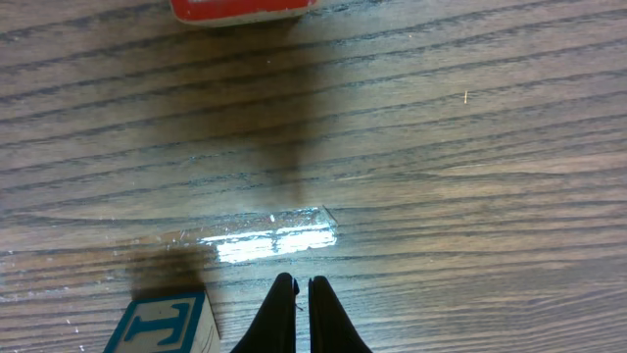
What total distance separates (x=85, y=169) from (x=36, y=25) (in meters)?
0.04

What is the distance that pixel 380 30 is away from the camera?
9.5 centimetres

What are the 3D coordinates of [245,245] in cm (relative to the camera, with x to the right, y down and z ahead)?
(-2.5, 2.7, 12.0)

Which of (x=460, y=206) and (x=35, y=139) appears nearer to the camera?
(x=35, y=139)

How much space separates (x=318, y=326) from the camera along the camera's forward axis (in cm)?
6.7

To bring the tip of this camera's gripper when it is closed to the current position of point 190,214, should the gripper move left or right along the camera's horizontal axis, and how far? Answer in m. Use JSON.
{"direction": "left", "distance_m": 0.042}

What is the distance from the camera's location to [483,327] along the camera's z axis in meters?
0.15

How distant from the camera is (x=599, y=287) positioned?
150 millimetres

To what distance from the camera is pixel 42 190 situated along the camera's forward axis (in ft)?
0.34

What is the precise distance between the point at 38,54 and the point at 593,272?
229 mm

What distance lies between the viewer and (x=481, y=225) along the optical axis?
128mm

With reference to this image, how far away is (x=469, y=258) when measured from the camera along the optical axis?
135 mm

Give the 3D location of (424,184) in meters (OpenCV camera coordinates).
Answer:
(0.042, 0.004, 0.118)

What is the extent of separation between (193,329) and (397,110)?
0.10m

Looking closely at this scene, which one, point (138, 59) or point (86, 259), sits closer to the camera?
point (138, 59)

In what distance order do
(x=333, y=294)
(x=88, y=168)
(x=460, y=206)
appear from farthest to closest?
(x=460, y=206) > (x=88, y=168) > (x=333, y=294)

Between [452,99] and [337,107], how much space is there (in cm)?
3.9

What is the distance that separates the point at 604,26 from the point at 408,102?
6.7cm

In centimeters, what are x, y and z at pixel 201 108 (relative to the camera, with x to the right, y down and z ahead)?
(-3.4, -2.1, 9.9)

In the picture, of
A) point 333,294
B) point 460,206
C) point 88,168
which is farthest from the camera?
point 460,206

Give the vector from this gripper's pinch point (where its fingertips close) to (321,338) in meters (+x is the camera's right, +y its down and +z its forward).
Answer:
(0.002, -0.003, -0.033)

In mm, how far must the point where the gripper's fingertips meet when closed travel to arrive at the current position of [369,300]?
55

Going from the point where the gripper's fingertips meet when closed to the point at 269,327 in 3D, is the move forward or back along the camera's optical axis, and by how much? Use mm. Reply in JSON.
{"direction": "back", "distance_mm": 30}

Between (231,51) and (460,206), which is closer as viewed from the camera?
(231,51)

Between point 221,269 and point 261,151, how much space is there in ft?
0.17

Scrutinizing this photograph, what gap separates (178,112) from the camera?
9.8 centimetres

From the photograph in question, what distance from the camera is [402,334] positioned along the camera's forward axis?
0.490 feet
